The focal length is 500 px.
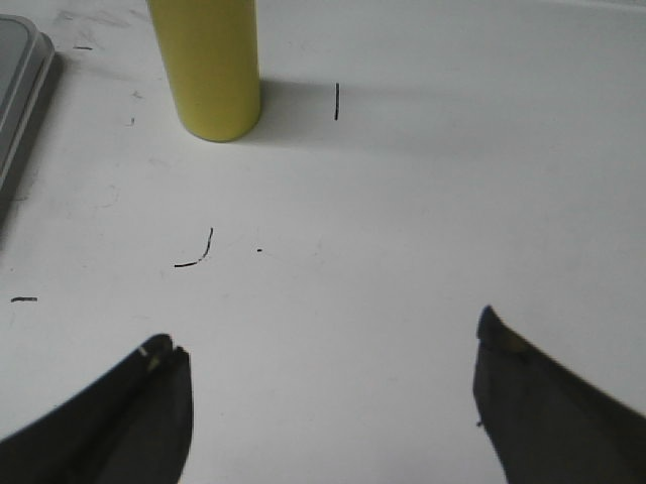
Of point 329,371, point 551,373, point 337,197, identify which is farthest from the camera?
point 337,197

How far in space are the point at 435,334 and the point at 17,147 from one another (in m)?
0.32

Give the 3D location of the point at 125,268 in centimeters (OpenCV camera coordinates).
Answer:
(-12.7, 2.5, 32.7)

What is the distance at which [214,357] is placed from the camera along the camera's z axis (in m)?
0.31

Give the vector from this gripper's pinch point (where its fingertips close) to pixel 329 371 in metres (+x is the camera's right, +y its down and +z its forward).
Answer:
(0.003, 0.055, 0.190)

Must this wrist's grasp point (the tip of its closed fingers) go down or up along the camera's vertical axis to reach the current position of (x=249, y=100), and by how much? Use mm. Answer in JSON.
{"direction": "up", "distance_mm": 124}

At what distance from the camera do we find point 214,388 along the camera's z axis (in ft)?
0.98

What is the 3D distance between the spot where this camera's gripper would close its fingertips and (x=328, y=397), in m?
0.20

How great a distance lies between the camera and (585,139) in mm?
406

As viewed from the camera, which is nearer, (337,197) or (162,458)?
(162,458)

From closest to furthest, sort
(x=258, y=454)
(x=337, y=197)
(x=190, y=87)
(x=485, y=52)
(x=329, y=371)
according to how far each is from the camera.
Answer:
1. (x=258, y=454)
2. (x=329, y=371)
3. (x=190, y=87)
4. (x=337, y=197)
5. (x=485, y=52)

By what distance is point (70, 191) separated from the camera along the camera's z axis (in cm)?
34.8

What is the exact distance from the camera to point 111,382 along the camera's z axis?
89 millimetres

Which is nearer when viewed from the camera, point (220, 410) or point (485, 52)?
point (220, 410)

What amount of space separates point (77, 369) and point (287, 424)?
128mm

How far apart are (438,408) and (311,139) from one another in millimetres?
212

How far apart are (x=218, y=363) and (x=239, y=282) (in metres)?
0.05

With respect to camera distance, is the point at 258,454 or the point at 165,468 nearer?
the point at 165,468

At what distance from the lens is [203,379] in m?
0.30

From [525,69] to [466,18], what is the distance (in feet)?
0.24

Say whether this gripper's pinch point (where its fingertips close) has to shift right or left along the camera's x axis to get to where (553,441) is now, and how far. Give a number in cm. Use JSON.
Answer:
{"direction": "right", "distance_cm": 3.5}

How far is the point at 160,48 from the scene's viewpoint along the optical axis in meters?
0.31

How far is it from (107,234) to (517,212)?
0.956 ft

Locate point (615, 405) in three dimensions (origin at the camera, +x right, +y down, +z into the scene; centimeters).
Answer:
(4.6, 2.8, 7.9)

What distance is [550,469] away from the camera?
0.269 feet

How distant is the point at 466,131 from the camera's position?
0.40 meters

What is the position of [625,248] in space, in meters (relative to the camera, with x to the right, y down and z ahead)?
(0.220, 0.013, 0.362)
